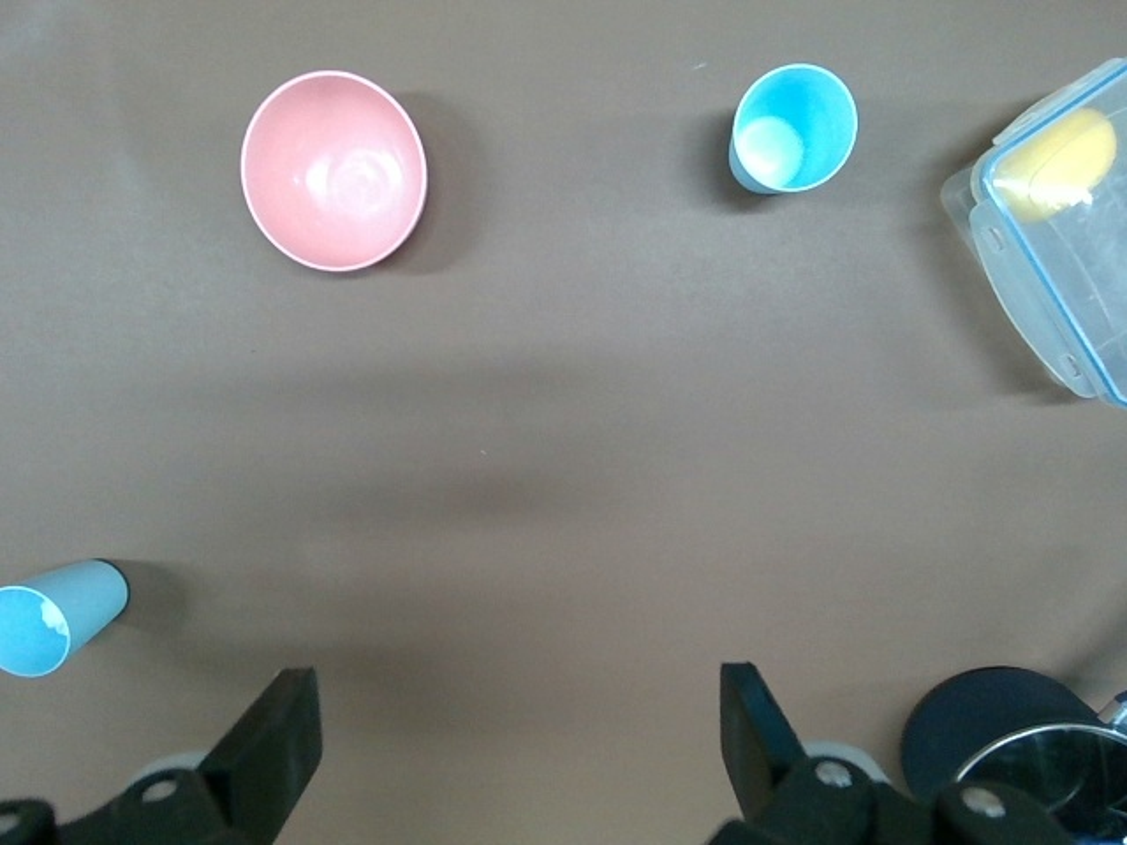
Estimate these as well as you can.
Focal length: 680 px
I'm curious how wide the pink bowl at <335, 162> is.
roughly 13.0 centimetres
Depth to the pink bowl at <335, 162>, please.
roughly 51.0 centimetres
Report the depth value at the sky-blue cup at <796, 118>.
roughly 48.1 centimetres
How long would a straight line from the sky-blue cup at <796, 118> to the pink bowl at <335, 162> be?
roughly 33.9 centimetres
